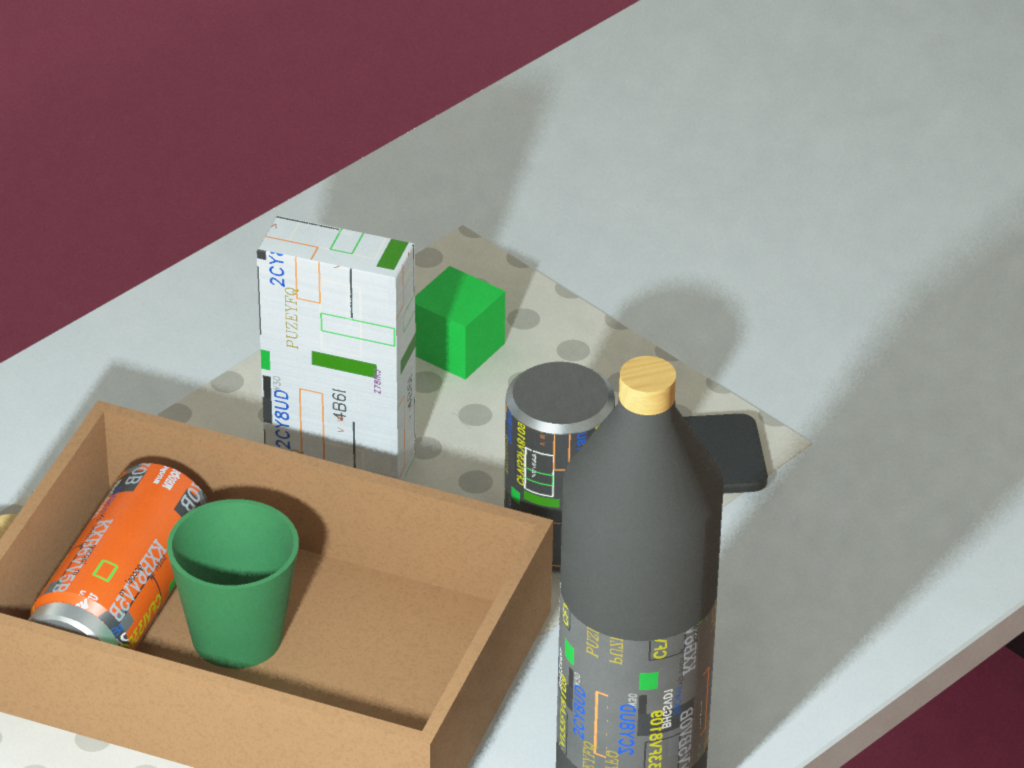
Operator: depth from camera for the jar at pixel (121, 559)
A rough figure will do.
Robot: Around 2.4 m.
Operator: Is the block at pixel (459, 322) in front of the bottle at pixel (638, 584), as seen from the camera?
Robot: No.
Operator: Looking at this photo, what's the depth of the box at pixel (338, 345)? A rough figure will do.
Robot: Around 2.5 m.
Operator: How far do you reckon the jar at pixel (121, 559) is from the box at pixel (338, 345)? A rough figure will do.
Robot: Around 0.2 m.
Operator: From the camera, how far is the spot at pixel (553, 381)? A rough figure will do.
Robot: Around 2.4 m.
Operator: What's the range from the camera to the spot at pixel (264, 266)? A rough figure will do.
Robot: Around 2.4 m.
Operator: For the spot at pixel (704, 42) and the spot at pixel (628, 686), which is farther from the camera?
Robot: The spot at pixel (704, 42).
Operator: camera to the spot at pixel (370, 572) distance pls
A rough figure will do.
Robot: Around 2.5 m.
